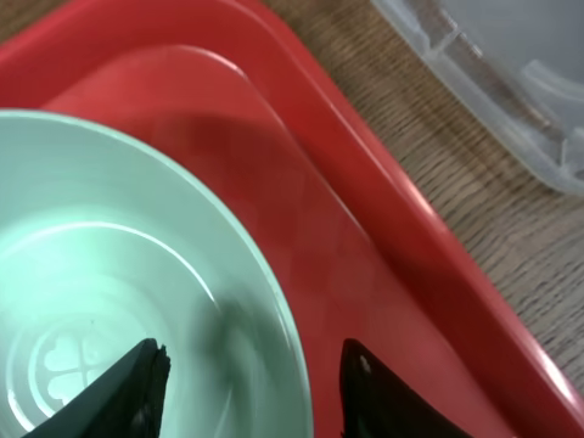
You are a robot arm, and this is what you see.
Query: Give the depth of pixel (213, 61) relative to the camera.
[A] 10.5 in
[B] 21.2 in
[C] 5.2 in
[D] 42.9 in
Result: C
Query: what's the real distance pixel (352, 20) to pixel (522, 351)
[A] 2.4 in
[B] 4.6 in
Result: B
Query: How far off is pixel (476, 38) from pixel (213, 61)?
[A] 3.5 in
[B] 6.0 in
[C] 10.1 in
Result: A
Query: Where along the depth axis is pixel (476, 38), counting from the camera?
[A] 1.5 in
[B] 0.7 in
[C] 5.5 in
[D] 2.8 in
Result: C
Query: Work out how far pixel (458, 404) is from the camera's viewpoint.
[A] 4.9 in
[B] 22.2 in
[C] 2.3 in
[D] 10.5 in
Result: A
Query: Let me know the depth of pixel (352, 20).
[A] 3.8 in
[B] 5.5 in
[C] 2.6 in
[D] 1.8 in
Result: B
